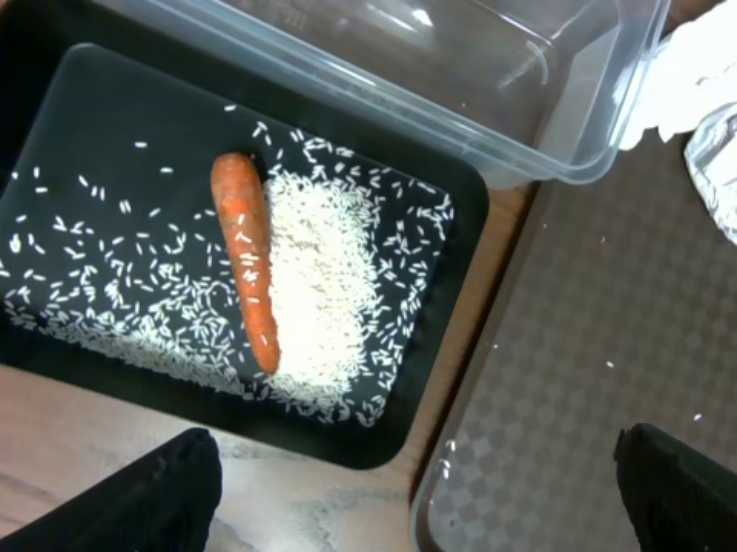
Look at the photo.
Prompt: From where this photo was taken, how far away is the carrot at (244, 262)? [inches] Tell me briefly.
Response: It's roughly 11.3 inches from the lens.

Prompt: How far away does the black tray at (120, 124) sit from the point where this was shot? [inches] Tell me briefly.
Response: Around 11.9 inches.

Prompt: which one is more distant the spot at (582, 146) or the rice at (329, 276)
Tell me briefly.
Response: The rice at (329, 276) lies farther out.

Prompt: At what distance from the camera does the spot at (263, 235) appear? [inches] Tell me briefly.
Response: The depth is 11.5 inches.

Prompt: What distance is the spot at (409, 216) from the camera at? [inches] Tell me briefly.
Response: Estimated at 12.6 inches.

Prompt: Camera distance of the spot at (166, 34)? [inches] Tell me briefly.
Response: Estimated at 10.8 inches.

